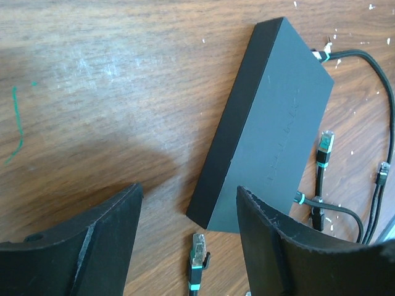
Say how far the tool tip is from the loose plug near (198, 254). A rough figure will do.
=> 6cm
